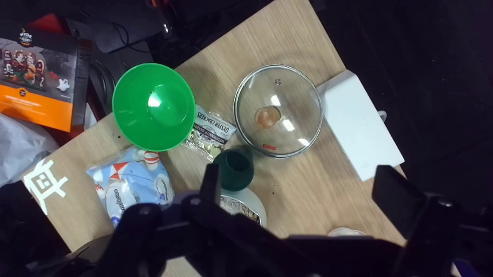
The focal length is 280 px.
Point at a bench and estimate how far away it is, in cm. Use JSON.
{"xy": [308, 204], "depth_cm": 57.7}
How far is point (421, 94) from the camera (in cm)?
122.2
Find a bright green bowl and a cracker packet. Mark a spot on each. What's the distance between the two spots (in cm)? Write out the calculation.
Bright green bowl: pixel (154, 107), depth ≈ 57.4 cm
Cracker packet: pixel (208, 132), depth ≈ 55.7 cm
Difference across the image ≈ 12.3 cm
Depth difference = 57.4 - 55.7 = 1.7 cm
Total distance = √(difference across the image² + depth difference²) = √(12.3² + 1.7²) = 12.4 cm
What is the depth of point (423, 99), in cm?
122.5
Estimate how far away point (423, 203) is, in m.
0.119
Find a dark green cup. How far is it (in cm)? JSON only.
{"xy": [237, 177], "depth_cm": 50.8}
